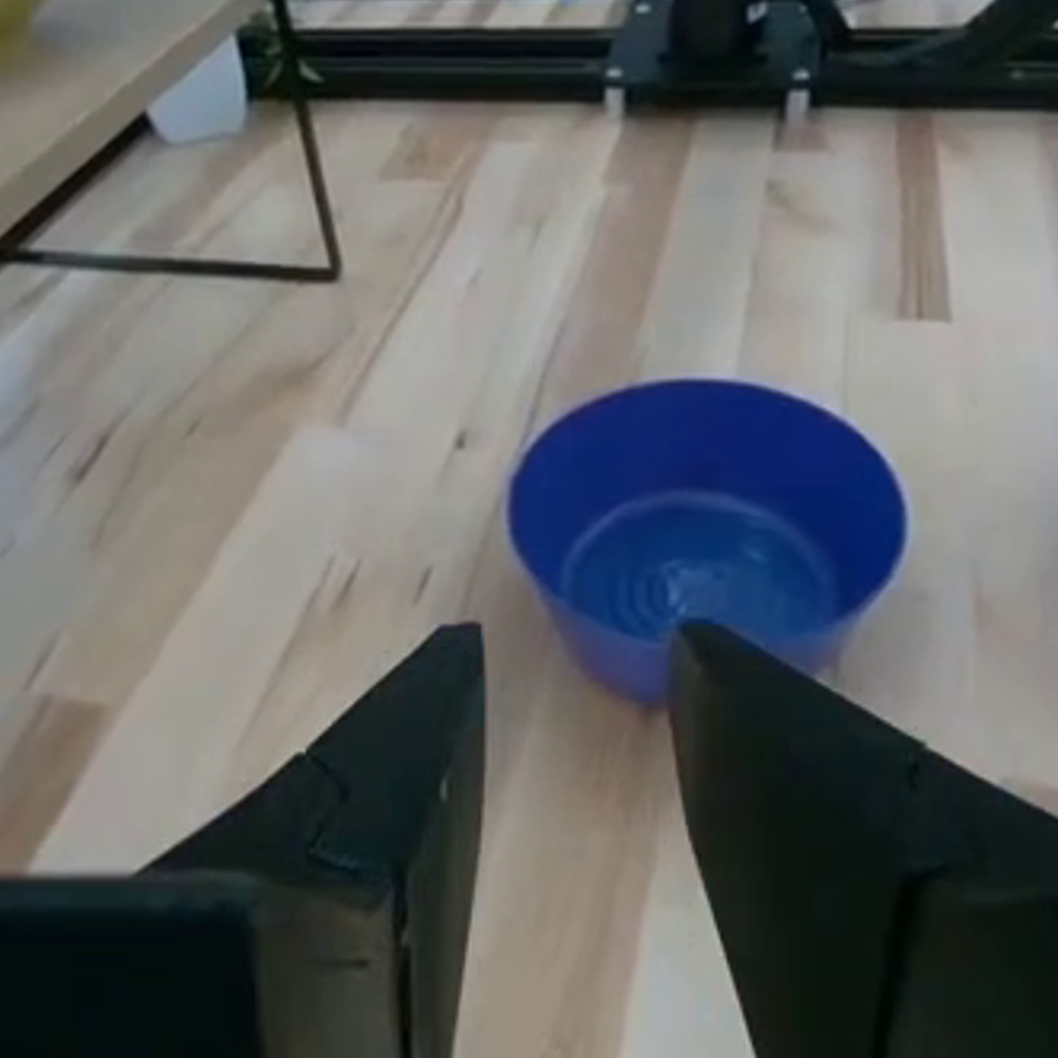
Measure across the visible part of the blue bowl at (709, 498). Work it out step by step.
Real size: about 12.1 cm
Edge pixels: (528, 569), (899, 492)
Size in pixels = sqrt((899 - 528)^2 + (569 - 492)^2) = 379 px
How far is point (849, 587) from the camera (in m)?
0.339
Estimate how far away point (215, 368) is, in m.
0.493
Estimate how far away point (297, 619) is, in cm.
37.2
